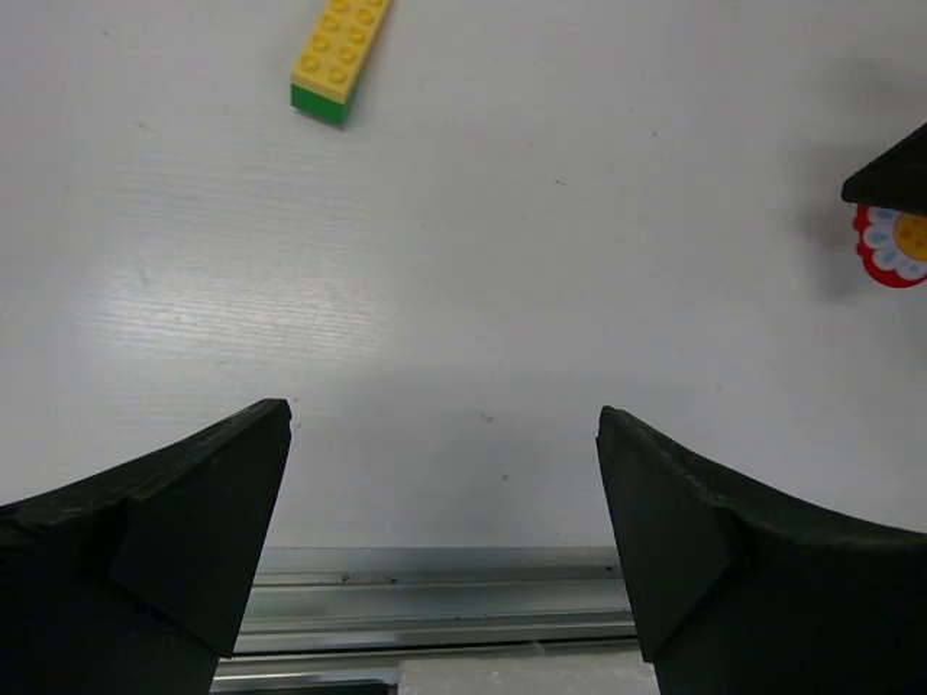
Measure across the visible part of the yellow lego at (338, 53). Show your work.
Physical span ≈ 3.3 cm
Edge pixels: (307, 41), (364, 63)
Span in the image = √((364 − 307)² + (63 − 41)²) = 61 px
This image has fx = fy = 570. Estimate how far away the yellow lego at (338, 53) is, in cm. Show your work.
Depth = focal length × physical span / span in the image = 570 × 3.3 / 61 = 30.8 cm
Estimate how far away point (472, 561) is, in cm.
36.4
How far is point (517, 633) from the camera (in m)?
0.371
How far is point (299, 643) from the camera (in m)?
0.346
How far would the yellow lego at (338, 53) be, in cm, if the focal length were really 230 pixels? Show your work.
Depth = focal length × physical span / span in the image = 230 × 3.3 / 61 = 12.4 cm
